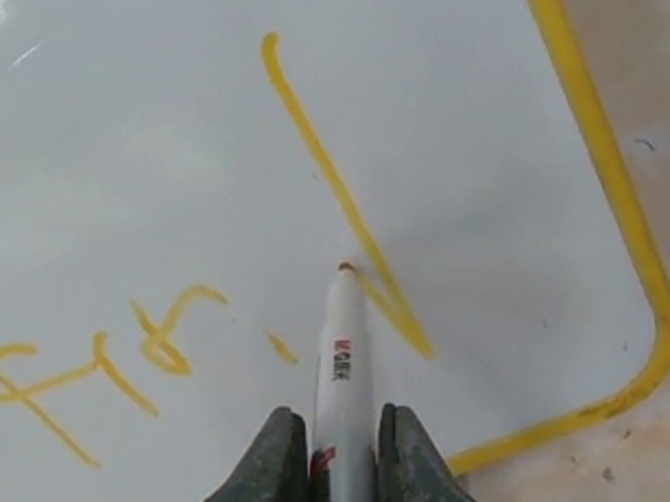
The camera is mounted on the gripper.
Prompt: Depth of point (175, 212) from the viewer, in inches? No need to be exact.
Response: 8 inches

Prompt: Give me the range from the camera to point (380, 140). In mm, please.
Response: 187 millimeters

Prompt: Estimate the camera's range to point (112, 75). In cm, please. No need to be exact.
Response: 19 centimeters

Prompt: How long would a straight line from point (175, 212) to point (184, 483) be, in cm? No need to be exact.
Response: 8 centimeters

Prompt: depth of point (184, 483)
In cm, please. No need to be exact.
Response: 24 centimeters

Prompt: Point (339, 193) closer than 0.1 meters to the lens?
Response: no

